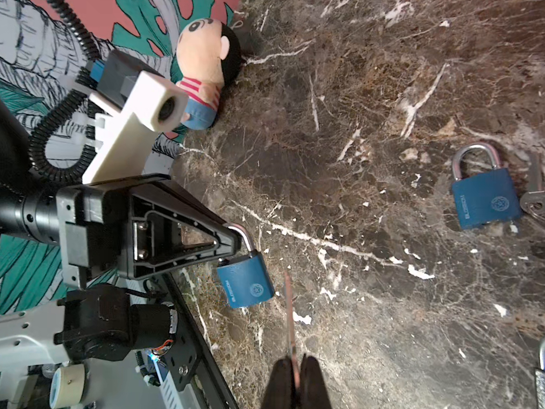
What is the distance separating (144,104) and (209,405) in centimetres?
36.4

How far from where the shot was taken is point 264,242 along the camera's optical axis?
0.364 m

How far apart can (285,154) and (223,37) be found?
22.4cm

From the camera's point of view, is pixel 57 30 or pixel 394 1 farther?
pixel 57 30

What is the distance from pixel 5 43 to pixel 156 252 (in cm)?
50.3

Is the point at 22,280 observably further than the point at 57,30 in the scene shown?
Yes

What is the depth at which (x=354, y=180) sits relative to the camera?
0.287m

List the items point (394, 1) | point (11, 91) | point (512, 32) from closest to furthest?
point (512, 32)
point (394, 1)
point (11, 91)

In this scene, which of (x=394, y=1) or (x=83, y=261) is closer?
(x=83, y=261)

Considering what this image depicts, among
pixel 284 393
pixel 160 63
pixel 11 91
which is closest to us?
pixel 284 393

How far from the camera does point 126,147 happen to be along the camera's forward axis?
0.678ft

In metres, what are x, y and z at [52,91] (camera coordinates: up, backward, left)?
(0.188, -0.530, 0.390)

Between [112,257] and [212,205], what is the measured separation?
0.275 m

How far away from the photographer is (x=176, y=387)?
1.355ft

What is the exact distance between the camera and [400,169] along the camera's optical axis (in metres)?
0.254

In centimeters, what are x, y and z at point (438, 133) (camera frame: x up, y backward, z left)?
(5.9, -23.7, -14.8)

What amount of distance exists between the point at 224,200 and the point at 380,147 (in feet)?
0.863

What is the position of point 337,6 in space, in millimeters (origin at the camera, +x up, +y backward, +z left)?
(246, -370, -88)

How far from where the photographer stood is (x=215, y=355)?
1.253 feet

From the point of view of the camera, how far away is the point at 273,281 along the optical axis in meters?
0.335

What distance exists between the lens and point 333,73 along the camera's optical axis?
1.135 ft

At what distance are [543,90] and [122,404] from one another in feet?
2.428

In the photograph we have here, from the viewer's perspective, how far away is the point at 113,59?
0.191 m
